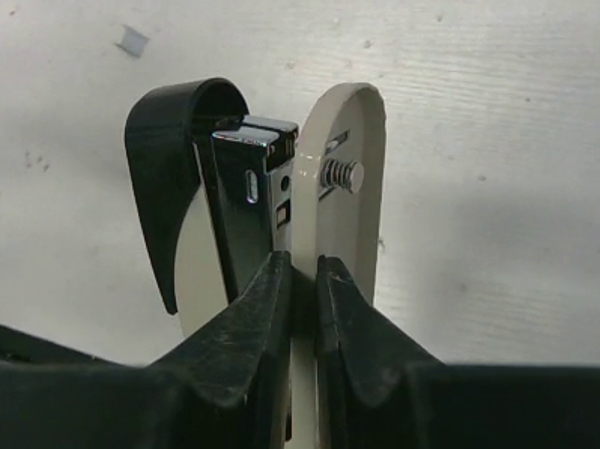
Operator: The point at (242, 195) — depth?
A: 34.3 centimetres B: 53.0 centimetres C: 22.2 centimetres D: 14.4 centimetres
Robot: D
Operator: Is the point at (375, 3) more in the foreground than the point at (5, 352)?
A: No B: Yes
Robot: B
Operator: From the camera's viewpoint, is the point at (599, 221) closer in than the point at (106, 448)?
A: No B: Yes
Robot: A
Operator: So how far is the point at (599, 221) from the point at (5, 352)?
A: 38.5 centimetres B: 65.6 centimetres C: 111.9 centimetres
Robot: A
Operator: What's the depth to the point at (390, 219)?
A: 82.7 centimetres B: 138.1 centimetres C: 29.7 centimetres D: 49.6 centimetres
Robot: C
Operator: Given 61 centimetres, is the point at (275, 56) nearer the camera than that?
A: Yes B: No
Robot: A
